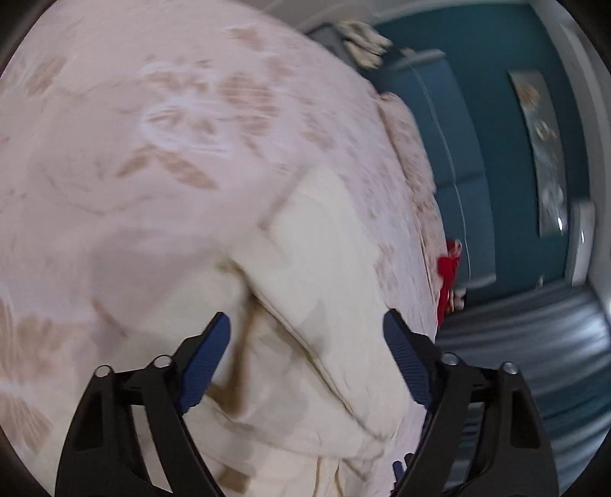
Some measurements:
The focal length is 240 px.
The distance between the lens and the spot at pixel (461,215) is 4.9 feet.
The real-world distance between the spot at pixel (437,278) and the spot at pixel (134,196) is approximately 5.5 feet.
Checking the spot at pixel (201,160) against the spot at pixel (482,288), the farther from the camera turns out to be the spot at pixel (482,288).
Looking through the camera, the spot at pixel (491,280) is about 5.4 feet away.
